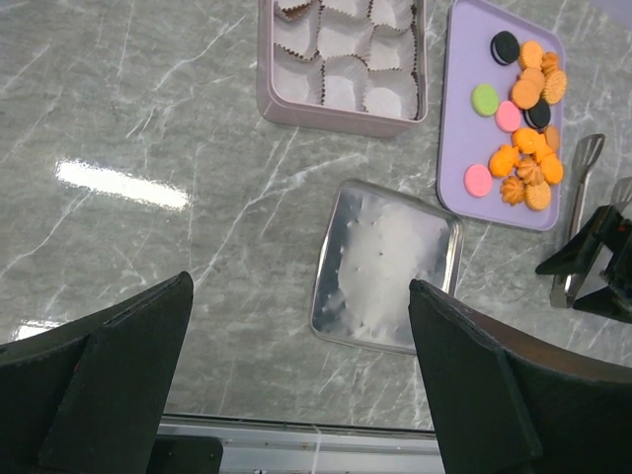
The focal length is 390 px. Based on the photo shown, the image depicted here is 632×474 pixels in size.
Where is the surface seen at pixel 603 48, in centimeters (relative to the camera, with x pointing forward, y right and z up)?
(65.0, 49.2, 32.4)

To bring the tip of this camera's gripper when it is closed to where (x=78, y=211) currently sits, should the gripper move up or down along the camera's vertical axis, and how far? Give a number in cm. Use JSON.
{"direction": "up", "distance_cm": 4.3}

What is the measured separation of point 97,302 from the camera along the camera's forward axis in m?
0.353

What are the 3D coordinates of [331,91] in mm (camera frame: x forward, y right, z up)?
(444, 19, 170)

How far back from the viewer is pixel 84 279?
1.148 feet

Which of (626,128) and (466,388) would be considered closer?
(466,388)

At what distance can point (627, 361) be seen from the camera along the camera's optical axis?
633 mm

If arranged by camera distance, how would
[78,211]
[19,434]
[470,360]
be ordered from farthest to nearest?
[78,211] → [470,360] → [19,434]

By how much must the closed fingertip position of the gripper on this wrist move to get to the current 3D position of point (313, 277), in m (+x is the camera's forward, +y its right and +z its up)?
(0.284, 0.005, -0.025)

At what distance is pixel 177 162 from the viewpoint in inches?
15.16

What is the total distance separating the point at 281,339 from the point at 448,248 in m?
0.247

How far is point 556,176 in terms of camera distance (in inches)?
22.05

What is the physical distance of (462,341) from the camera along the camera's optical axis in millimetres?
97

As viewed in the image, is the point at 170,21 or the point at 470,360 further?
the point at 170,21

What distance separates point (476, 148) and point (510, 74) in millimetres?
135

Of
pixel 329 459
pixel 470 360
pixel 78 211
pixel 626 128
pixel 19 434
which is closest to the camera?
pixel 19 434

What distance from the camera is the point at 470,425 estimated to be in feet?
0.300

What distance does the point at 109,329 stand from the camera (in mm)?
91

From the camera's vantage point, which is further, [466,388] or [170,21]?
[170,21]

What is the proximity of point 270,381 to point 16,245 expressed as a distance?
0.269 metres

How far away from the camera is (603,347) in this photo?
612 millimetres

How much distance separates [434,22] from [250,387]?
0.515 m

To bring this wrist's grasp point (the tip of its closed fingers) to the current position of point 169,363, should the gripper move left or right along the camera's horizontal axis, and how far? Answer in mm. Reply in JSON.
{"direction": "left", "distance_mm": 42}

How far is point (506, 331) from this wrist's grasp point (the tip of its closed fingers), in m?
0.077

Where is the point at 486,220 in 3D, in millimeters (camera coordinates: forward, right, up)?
(529, 236, 26)

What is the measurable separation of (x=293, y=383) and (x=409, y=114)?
1.109 ft

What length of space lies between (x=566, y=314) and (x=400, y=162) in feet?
1.187
